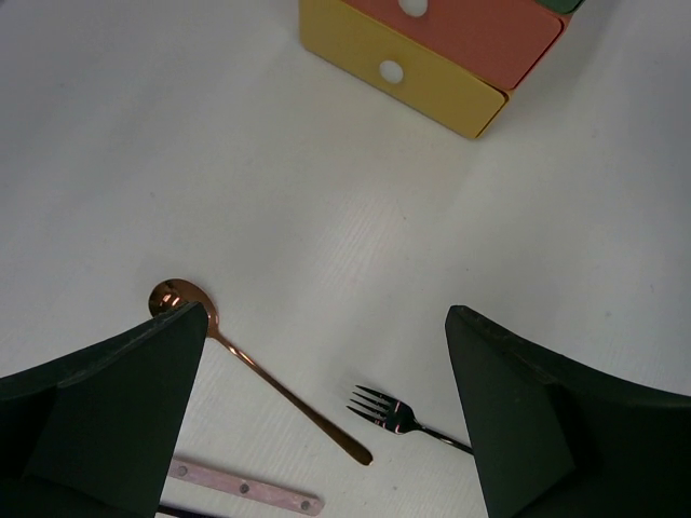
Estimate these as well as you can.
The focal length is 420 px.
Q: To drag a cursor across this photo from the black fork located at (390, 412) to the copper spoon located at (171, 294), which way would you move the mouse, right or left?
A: left
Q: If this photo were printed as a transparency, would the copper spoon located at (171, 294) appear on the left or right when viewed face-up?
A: left
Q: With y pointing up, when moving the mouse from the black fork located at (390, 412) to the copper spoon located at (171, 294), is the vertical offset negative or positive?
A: positive
